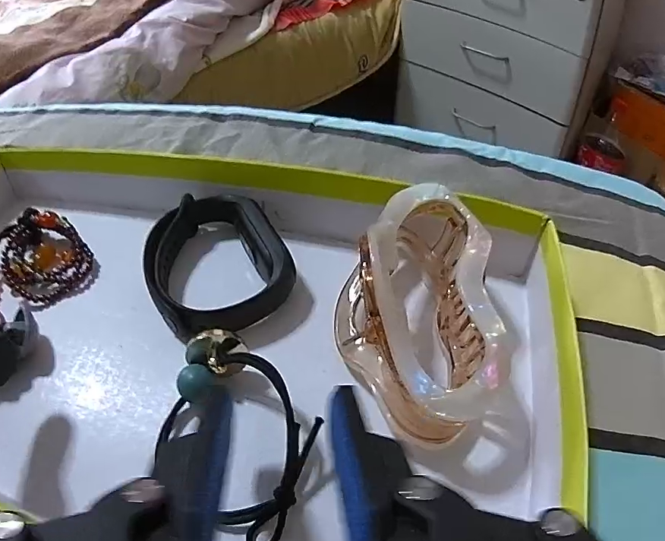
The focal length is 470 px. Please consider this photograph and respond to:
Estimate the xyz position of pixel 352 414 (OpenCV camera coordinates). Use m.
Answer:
(0.005, 0.034, 0.108)

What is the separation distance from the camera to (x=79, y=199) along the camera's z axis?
0.696 feet

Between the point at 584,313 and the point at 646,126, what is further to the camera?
the point at 646,126

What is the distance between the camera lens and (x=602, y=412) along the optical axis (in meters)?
0.151

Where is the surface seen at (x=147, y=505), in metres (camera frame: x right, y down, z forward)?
(-0.031, 0.041, 0.070)

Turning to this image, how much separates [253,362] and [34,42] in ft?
2.342

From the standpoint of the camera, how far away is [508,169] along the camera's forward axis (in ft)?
0.815

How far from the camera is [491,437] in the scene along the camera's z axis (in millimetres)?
145

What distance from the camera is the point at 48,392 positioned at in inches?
5.67

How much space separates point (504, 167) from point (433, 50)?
724 mm

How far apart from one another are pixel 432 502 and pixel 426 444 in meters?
0.067

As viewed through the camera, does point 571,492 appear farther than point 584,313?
No

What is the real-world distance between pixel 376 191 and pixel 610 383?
0.123m

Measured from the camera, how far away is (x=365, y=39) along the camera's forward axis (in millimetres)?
843

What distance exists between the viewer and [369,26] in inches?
32.97

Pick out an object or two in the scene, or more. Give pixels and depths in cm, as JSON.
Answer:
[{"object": "teal bead", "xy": [194, 383], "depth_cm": 14.0}, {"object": "black wristband", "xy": [216, 261], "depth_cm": 19.1}, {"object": "brown blanket", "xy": [15, 25], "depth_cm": 67.8}]

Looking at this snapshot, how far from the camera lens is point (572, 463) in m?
0.111

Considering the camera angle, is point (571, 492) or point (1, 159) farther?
point (1, 159)
